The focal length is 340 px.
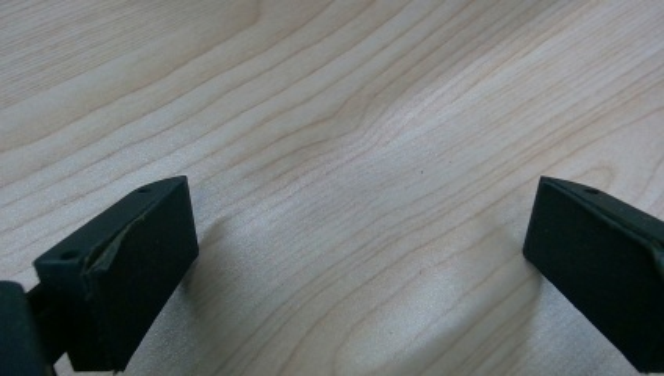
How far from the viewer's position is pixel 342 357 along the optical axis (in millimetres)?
107

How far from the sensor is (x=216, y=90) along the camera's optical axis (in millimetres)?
147

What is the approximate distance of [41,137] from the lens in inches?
5.40

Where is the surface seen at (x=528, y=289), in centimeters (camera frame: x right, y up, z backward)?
(6.7, -3.5, -11.6)

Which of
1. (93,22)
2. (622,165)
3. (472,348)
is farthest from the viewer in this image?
(93,22)

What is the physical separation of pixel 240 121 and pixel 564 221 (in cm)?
11.7

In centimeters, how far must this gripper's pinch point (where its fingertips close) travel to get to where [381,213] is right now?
1.6

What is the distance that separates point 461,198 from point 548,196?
44 mm

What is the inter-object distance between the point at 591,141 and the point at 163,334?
17.7cm

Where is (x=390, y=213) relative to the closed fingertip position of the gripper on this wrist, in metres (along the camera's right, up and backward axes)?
(0.012, -0.002, -0.013)

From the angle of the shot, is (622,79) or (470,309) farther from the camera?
(622,79)

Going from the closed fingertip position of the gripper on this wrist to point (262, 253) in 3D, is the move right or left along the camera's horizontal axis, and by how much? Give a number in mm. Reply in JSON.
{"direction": "left", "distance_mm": 34}

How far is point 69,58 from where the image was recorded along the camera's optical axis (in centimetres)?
15.3

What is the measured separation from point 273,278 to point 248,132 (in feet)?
0.197

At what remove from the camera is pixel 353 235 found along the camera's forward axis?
0.123 m

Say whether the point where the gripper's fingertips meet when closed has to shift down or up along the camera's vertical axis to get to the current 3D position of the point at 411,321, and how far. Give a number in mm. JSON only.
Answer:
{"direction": "down", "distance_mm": 37}

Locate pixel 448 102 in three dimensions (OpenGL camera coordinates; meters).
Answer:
(0.050, 0.037, -0.147)

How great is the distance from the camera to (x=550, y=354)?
0.108m

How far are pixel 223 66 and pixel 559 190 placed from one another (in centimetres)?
13.8

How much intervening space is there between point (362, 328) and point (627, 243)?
0.074 meters

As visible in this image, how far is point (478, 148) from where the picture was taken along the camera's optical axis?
13.8 cm

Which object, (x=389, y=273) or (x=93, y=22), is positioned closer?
(x=389, y=273)

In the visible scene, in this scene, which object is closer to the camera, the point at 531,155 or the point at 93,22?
the point at 531,155

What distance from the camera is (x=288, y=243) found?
0.399 ft

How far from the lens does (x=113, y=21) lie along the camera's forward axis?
0.163 m

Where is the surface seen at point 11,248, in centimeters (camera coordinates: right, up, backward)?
(-11.3, -2.1, -11.9)

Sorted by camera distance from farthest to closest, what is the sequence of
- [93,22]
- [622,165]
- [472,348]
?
1. [93,22]
2. [622,165]
3. [472,348]
